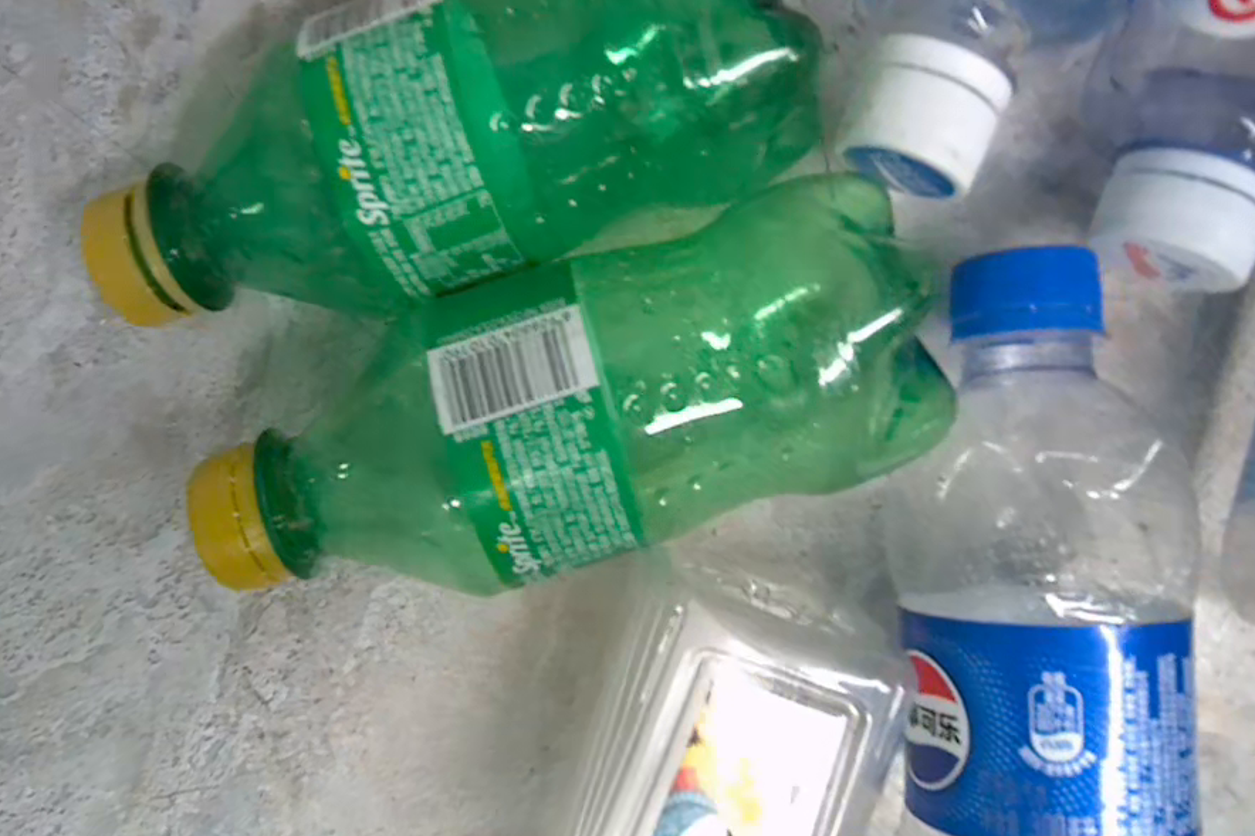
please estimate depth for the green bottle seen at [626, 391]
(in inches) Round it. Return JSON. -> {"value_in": 7}
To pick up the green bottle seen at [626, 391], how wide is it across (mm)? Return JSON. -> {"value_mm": 55}
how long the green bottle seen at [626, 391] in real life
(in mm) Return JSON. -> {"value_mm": 158}
